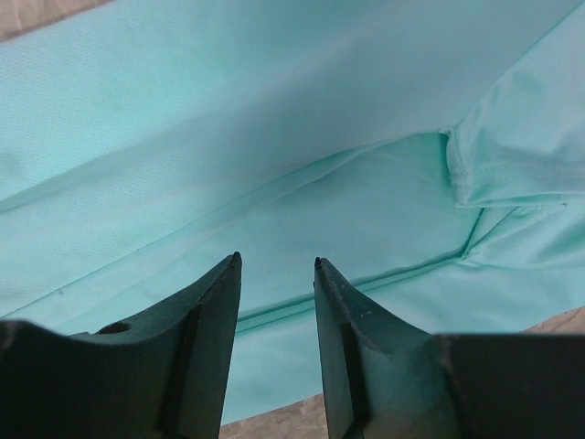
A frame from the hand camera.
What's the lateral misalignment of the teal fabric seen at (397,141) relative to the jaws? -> 6.0 centimeters right
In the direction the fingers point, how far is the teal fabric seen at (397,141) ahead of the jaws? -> about 7.1 centimeters
